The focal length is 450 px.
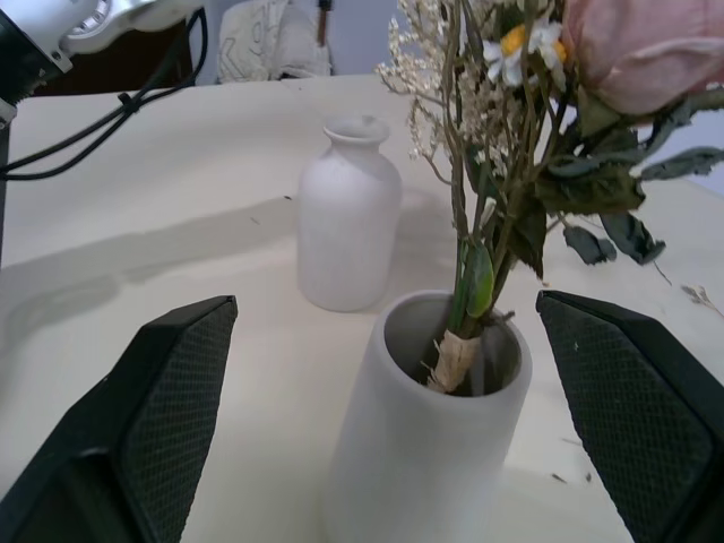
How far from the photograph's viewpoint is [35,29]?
243 millimetres

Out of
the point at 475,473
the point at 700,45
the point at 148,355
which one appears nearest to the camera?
the point at 148,355

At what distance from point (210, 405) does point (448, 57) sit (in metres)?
0.121

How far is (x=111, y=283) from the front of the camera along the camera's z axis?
0.355m

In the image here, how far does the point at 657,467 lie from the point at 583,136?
8.9 centimetres

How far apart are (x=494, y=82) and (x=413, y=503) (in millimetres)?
151

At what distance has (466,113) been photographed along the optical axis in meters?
0.141

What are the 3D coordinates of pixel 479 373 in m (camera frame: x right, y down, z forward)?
(0.048, 0.040, 0.172)

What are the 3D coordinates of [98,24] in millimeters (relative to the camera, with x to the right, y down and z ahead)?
(-148, -142, 255)

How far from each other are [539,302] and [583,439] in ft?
0.104

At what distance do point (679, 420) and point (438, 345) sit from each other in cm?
12.8

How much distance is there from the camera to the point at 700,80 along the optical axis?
4.14 inches

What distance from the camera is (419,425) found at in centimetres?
15.1

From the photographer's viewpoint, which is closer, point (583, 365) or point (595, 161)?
point (583, 365)

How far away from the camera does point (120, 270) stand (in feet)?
1.206

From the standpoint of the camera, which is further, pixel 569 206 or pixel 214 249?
pixel 214 249

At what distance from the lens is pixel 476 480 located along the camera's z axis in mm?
163

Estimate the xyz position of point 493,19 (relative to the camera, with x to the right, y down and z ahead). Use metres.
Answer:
(0.039, -0.071, 0.125)

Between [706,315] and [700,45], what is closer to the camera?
[700,45]

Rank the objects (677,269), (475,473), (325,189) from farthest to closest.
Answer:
1. (677,269)
2. (325,189)
3. (475,473)

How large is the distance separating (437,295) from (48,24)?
0.258 metres

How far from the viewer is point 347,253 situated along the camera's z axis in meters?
0.315

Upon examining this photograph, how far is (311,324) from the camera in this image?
1.124 feet
